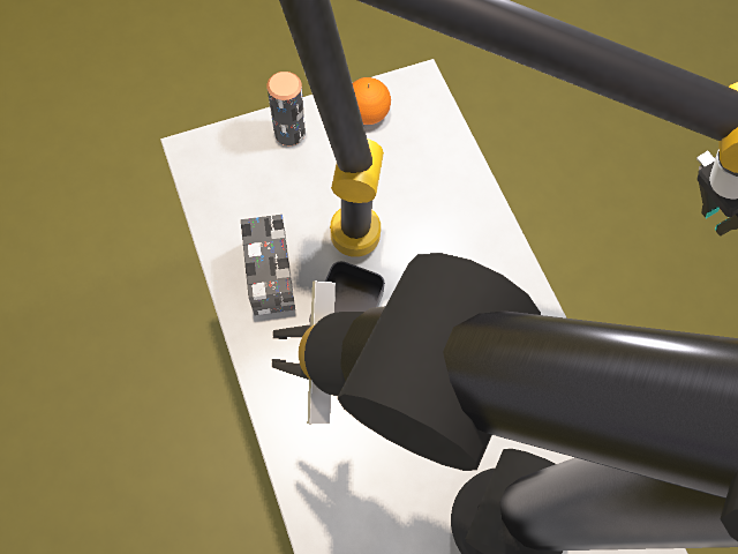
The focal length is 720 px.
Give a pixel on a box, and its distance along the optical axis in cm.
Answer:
[266, 264], 104.1 cm

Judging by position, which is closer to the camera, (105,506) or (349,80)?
(349,80)

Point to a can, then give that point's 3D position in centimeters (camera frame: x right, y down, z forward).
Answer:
(286, 107), at (-12.7, -26.1, 110.7)

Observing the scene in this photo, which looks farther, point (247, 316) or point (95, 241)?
point (95, 241)

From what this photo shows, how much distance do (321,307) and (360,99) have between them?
0.607 meters

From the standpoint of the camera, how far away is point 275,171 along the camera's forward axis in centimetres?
118.9

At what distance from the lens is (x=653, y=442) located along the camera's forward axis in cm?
36.4

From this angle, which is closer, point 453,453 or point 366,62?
point 453,453

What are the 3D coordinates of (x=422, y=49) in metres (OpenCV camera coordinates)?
(0.180, -0.764, 2.403)

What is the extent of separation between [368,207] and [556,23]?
44.5 cm

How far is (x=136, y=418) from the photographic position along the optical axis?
1.898 m

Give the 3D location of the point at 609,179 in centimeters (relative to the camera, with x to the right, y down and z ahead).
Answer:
(74.9, -30.3, 223.1)

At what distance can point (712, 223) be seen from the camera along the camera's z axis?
2183 mm

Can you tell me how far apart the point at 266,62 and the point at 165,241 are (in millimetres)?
705

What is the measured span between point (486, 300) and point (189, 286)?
167.6 cm

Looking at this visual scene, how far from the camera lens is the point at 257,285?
3.372ft

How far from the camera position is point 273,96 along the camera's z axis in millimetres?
1089

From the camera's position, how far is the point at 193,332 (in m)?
1.994

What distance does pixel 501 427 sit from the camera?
1.449ft
